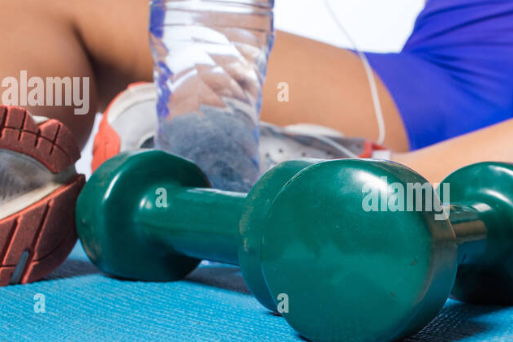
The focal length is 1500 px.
the white running shoe at (272, 138) depth: 123.0 centimeters.
closest to lens, the spot at (53, 237) or the spot at (324, 276): The spot at (324, 276).
the spot at (8, 66) vs the spot at (493, 268) nearer camera: The spot at (493, 268).
